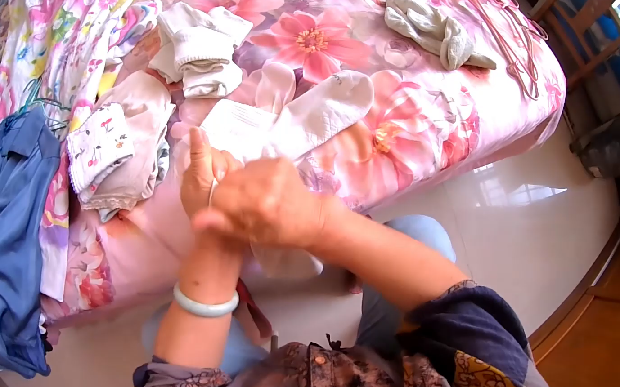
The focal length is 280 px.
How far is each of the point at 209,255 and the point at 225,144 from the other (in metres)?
0.156

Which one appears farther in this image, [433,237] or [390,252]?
[433,237]

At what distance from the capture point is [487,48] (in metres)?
0.382

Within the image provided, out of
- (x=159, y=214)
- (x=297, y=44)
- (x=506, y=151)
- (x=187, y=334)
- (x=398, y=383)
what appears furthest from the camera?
(x=506, y=151)

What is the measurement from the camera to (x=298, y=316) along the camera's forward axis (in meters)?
0.807

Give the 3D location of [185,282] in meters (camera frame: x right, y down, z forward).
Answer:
(-0.135, 0.098, 0.270)

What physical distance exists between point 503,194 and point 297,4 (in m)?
2.712

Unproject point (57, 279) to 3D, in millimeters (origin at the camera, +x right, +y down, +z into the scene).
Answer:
(-408, 138, 295)

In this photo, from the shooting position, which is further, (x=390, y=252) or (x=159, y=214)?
(x=159, y=214)

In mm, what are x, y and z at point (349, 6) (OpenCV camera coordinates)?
(83, -331, 406)

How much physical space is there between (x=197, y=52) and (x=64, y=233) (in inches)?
13.80

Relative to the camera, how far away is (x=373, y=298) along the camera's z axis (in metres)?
0.393

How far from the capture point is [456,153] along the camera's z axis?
367 millimetres

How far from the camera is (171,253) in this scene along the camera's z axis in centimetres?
32.6

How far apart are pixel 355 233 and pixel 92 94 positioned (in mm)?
466

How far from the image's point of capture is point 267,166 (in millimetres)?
250

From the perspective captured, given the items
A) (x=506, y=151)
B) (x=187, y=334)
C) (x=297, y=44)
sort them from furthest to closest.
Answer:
1. (x=506, y=151)
2. (x=297, y=44)
3. (x=187, y=334)

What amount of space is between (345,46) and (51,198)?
52.7 cm

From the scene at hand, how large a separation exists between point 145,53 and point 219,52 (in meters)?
0.181

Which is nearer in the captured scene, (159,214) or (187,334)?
(187,334)

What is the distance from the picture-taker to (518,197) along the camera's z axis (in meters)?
2.048

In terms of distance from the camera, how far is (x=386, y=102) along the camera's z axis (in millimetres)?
354

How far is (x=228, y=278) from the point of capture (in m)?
0.285
